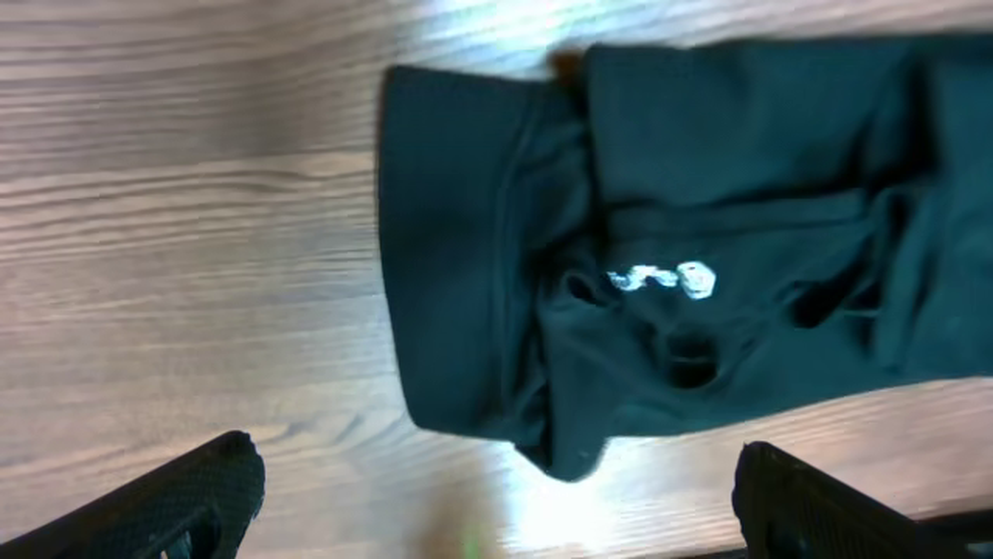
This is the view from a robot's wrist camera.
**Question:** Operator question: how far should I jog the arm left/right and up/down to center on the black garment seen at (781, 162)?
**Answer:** The move is 5.4 inches to the right and 0.7 inches up.

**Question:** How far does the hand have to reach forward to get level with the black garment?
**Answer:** That'd be 6.9 inches.

